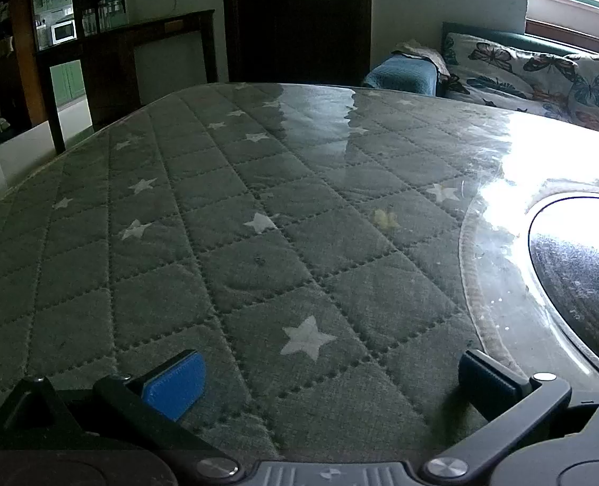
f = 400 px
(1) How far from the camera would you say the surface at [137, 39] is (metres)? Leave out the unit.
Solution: 1.546
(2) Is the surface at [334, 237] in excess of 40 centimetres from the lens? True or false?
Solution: False
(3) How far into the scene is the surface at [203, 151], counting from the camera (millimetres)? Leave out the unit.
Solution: 351
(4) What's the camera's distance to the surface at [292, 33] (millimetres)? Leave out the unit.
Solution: 2088
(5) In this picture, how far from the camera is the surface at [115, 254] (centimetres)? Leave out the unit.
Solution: 22.8
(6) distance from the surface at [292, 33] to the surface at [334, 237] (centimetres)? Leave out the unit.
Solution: 222.7
